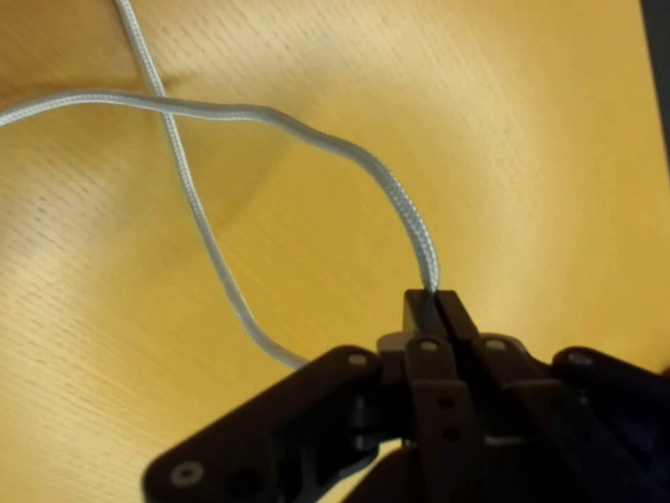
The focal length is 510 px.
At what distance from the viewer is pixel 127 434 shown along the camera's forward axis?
34.1cm

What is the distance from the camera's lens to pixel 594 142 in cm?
42.3

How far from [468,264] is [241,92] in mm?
228

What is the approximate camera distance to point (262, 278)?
0.339m

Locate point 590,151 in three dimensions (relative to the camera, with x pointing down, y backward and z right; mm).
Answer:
(-83, -424, 213)

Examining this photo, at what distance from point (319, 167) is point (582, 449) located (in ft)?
0.858

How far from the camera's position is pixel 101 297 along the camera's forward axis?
11.72 inches

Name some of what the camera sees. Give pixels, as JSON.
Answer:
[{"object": "rope", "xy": [341, 145]}]

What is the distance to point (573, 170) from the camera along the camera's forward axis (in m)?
0.425

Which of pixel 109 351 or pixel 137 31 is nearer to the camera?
pixel 137 31

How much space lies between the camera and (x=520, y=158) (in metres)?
0.395

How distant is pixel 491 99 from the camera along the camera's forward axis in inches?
14.26

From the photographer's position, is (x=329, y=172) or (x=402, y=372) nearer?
(x=402, y=372)

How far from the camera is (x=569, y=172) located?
16.65 inches

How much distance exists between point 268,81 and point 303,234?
0.326 feet

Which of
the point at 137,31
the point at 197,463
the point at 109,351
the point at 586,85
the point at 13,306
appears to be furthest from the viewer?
the point at 586,85

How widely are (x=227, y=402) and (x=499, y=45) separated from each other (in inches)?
12.27

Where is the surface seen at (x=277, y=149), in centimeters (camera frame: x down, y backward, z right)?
(-6.2, -30.9, -3.5)
